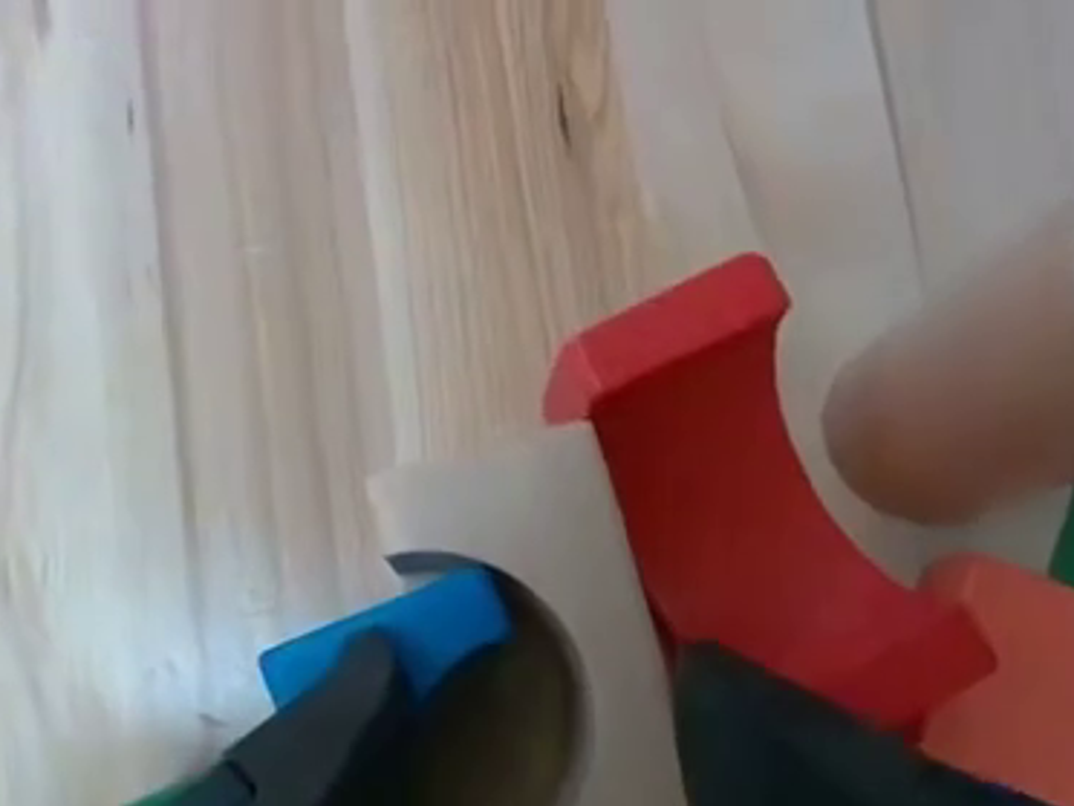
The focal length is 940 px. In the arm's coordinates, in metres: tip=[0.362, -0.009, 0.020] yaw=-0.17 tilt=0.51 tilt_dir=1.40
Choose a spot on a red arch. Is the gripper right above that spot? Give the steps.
Red arch: at (731, 489)
Where the gripper would land: (536, 690)
Gap right in the picture ≈ 0.022 m
Gap up in the picture ≈ 0.022 m
Picture right, in the arm's axes = (cos(yaw), sin(yaw)) = (cos(-0.17), sin(-0.17)) = (0.986, -0.169)
Picture up, in the arm's axes = (-sin(yaw), cos(yaw)) = (0.169, 0.986)
Move = gap right × picture right + gap up × picture up = 0.022 × (0.986, -0.169) + 0.022 × (0.169, 0.986) = (0.025, 0.018) m
New position = tip + move = (0.362, -0.009) + (0.025, 0.018) = (0.387, 0.009) m
Length of the move = √(0.025² + 0.018²) = 0.031 m
Lined up (within 0.02 m)? 0.031 ≥ 0.02, so no
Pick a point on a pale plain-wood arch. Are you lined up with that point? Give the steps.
Pale plain-wood arch: at (627, 691)
Where the gripper would land: (536, 690)
Gap right in the picture ≈ 0.008 m
Gap up in the picture ≈ 0.000 m
Picture right, in the arm's axes = (cos(yaw), sin(yaw)) = (cos(-0.17), sin(-0.17)) = (0.986, -0.169)
Picture up, in the arm's axes = (-sin(yaw), cos(yaw)) = (0.169, 0.986)
Move = gap right × picture right + gap up × picture up = 0.008 × (0.986, -0.169) + 0.000 × (0.169, 0.986) = (0.008, -0.001) m
New position = tip + move = (0.362, -0.009) + (0.008, -0.001) = (0.370, -0.010) m
Length of the move = √(0.008² + (-0.001)²) = 0.008 m
Lined up (within 0.02 m)? 0.008 < 0.02, so yes
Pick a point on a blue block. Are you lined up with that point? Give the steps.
Blue block: at (399, 639)
Where the gripper would land: (536, 690)
Gap right in the picture ≈ -0.015 m
Gap up in the picture ≈ 0.006 m
Picture right, in the arm's axes = (cos(yaw), sin(yaw)) = (cos(-0.17), sin(-0.17)) = (0.986, -0.169)
Picture up, in the arm's axes = (-sin(yaw), cos(yaw)) = (0.169, 0.986)
Move = gap right × picture right + gap up × picture up = -0.015 × (0.986, -0.169) + 0.006 × (0.169, 0.986) = (-0.014, 0.008) m
New position = tip + move = (0.362, -0.009) + (-0.014, 0.008) = (0.348, -0.001) m
Length of the move = √((-0.014)² + 0.008²) = 0.016 m
Lined up (within 0.02 m)? 0.016 < 0.02, so yes
